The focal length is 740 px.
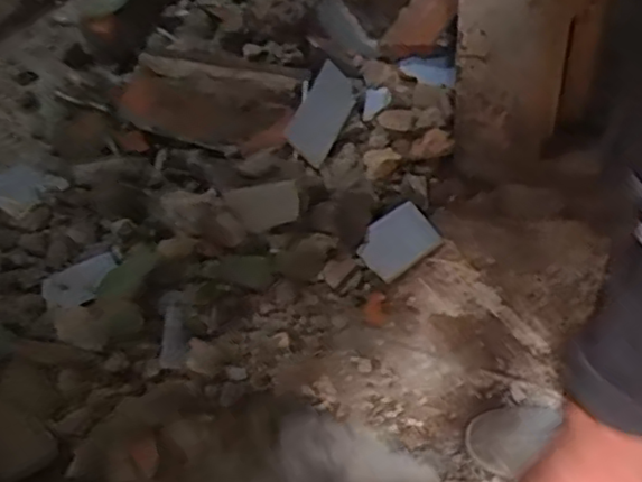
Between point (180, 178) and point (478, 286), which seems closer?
point (478, 286)

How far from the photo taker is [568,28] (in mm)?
1096

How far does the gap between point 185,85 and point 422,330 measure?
0.600 meters

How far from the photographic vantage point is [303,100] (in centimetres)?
129.4

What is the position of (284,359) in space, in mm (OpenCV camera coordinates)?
(-53, 171, 1066)

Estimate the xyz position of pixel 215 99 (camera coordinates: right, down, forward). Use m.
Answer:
(-0.191, -0.257, 1.344)

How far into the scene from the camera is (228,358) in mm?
1050

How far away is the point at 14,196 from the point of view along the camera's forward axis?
1.295m

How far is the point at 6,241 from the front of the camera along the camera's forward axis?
126.0 centimetres

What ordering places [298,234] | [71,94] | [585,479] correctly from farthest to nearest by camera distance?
1. [71,94]
2. [298,234]
3. [585,479]

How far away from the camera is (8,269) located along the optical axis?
4.025ft

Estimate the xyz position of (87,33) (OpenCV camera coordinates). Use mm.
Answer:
(-479, -428, 1535)

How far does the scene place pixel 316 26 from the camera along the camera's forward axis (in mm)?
1372

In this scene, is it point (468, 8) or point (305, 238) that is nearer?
point (468, 8)

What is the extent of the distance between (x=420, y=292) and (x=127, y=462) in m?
0.532

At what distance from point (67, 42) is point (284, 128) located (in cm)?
63.1

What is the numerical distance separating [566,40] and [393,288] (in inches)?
18.18

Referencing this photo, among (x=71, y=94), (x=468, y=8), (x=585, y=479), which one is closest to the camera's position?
(x=585, y=479)

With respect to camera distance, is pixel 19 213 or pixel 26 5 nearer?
pixel 19 213

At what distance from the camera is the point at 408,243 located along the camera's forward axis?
4.011 feet

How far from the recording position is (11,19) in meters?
1.951

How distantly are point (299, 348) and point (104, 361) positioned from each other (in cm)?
27.2

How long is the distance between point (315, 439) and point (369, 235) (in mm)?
416
